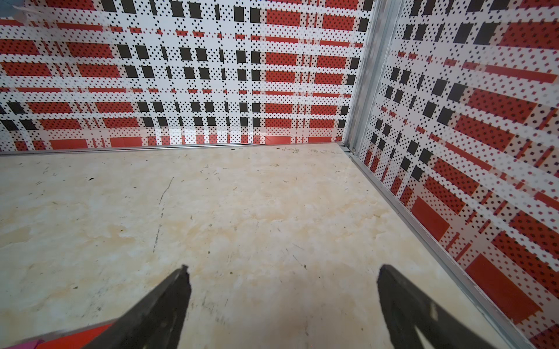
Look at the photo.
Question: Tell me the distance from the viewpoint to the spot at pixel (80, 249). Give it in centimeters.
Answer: 23.3 centimeters

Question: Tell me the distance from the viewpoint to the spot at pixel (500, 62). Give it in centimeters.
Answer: 24.5 centimeters

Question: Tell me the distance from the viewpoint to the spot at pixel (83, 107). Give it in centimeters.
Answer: 41.6 centimeters

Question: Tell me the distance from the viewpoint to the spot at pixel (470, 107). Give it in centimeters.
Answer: 28.1 centimeters

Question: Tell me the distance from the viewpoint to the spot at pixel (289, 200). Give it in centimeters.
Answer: 32.4 centimeters

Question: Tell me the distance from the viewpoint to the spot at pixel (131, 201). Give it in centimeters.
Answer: 30.0 centimeters

